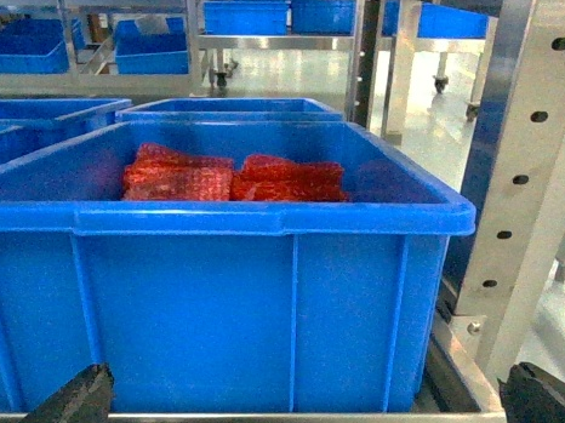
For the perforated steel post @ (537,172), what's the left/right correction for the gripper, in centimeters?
right by 20 cm
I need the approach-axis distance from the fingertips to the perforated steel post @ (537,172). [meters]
approx. 0.29 m
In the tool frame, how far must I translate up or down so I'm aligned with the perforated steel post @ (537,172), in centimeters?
down by 6 cm
